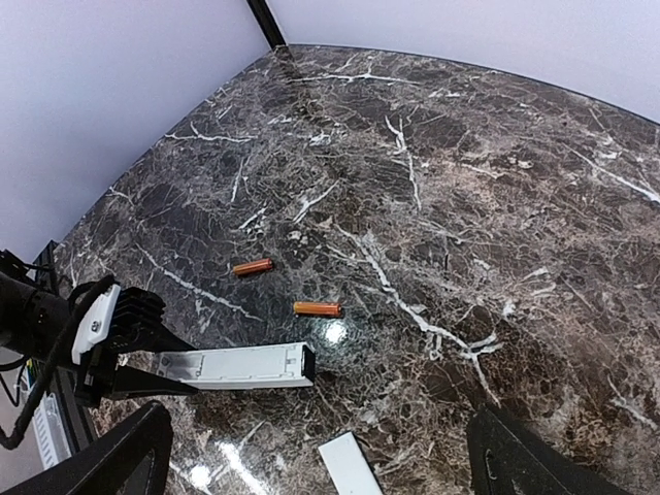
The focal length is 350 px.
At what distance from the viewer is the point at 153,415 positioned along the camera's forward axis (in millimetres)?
84

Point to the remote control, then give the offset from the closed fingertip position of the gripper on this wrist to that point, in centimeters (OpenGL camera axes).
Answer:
(237, 366), offset (-6.4, -3.9, -16.2)

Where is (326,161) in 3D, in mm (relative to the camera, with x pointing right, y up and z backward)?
(7, 107, -426)

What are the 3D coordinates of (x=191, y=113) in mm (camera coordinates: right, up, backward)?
(-278, 289, -690)

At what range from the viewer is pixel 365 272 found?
0.318m

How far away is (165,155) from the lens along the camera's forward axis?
61.5cm

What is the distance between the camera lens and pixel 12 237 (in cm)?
56.5

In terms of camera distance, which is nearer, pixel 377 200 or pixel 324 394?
pixel 324 394

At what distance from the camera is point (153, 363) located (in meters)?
0.333

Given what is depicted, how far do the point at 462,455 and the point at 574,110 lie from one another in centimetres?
40.0

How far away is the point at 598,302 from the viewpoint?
8.68 inches

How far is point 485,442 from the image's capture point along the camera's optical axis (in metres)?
0.083

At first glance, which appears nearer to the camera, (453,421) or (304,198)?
(453,421)

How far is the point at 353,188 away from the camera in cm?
38.4

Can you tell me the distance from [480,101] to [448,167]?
13.1 centimetres

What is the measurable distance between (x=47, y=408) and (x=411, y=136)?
23.95 inches

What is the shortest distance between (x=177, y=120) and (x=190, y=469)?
0.706 meters

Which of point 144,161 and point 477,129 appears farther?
point 144,161
